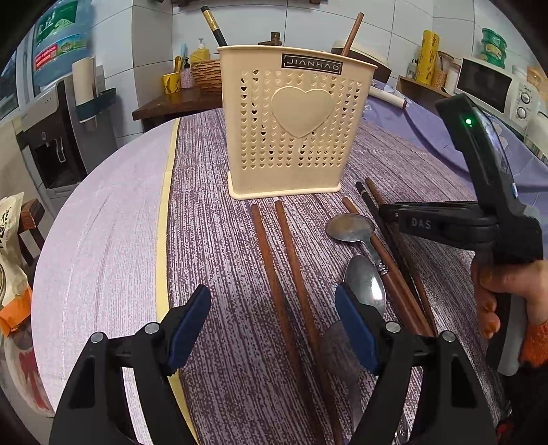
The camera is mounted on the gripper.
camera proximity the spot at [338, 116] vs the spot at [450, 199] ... The spot at [338, 116]
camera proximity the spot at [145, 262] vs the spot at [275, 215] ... The spot at [145, 262]
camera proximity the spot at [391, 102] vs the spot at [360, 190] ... The spot at [360, 190]
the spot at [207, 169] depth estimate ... 258 mm
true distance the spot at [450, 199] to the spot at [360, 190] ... 196 mm
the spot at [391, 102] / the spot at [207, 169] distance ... 681 mm
